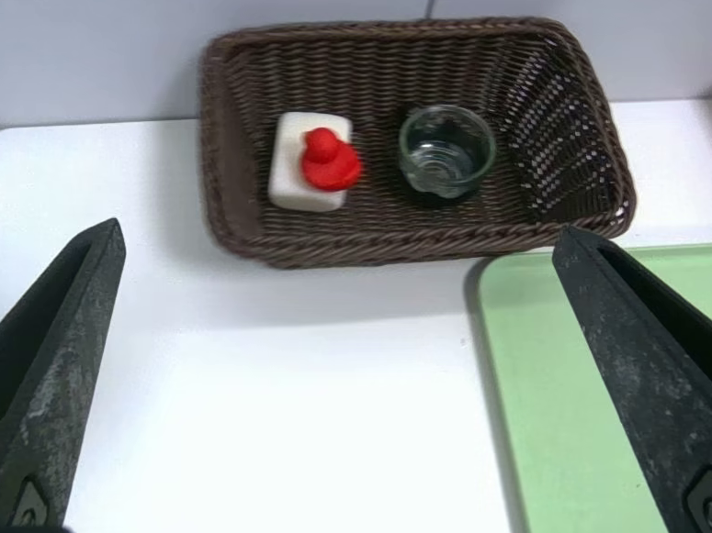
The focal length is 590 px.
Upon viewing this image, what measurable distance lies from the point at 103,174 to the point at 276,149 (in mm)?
158

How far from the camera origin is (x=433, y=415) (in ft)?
1.46

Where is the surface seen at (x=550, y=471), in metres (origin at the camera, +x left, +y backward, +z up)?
(-0.136, -0.431, -0.144)

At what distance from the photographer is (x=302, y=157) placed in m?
0.47

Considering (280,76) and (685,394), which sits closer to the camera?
(685,394)

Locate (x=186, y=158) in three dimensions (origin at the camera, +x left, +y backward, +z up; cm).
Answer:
(15.6, -52.8, 9.9)

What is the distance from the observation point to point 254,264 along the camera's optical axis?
485 millimetres

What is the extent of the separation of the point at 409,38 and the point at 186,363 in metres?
0.31

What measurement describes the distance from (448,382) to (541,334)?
3.36 inches

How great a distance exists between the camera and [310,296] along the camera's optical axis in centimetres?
47.8

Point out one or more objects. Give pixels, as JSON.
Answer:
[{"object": "glass cup", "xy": [446, 150]}]

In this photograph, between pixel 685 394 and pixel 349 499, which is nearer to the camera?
pixel 685 394

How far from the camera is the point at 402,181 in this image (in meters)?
0.52

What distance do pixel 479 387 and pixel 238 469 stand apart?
18.7 centimetres

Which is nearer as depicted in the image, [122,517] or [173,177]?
[122,517]

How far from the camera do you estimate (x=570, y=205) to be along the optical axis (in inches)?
18.68

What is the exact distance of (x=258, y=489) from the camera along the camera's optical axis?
16.08 inches

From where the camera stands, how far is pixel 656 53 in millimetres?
544
